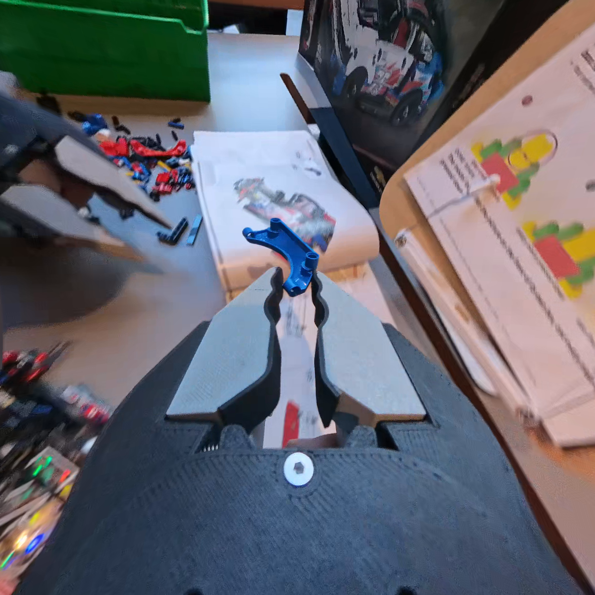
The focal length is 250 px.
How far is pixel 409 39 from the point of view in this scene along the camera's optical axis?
0.299m

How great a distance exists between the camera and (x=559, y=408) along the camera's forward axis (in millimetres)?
203

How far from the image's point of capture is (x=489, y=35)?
221 mm

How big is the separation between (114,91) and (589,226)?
615 mm

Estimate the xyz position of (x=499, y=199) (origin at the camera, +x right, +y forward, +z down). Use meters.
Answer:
(0.180, 0.222, -0.087)

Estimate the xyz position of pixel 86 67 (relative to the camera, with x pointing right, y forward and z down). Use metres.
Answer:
(-0.304, 0.360, -0.332)

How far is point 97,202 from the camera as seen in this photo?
317 mm

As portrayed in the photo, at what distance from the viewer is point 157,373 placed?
0.243 feet

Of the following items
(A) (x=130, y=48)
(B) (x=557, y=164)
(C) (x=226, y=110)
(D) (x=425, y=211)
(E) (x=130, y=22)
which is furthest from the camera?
(C) (x=226, y=110)

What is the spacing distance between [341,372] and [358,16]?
541 mm

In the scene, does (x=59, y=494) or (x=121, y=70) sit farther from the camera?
(x=121, y=70)

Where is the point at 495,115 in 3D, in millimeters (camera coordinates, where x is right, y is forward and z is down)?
(174, 220, -161)

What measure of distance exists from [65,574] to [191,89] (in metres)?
0.555

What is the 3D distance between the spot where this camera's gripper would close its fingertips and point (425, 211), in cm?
18.7

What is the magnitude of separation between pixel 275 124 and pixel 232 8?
344 millimetres

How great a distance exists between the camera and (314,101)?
488 millimetres

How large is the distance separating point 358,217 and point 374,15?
0.969ft

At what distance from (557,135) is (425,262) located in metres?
0.131

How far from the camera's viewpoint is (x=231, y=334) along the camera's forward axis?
8.9 centimetres

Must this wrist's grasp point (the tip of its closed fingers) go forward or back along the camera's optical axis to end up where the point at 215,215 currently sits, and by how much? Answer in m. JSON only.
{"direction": "forward", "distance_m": 0.138}

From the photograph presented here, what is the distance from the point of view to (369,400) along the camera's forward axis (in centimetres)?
6.8

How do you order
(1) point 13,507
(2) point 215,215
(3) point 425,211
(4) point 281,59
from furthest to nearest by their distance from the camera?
(4) point 281,59
(2) point 215,215
(3) point 425,211
(1) point 13,507

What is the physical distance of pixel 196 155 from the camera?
356mm

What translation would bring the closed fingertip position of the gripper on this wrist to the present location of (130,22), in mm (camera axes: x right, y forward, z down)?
(-217, 171, -343)

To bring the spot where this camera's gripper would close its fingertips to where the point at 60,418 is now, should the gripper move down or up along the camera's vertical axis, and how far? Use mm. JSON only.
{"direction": "down", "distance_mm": 116}

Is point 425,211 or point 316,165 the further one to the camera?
point 316,165

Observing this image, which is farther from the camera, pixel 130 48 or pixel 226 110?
pixel 226 110
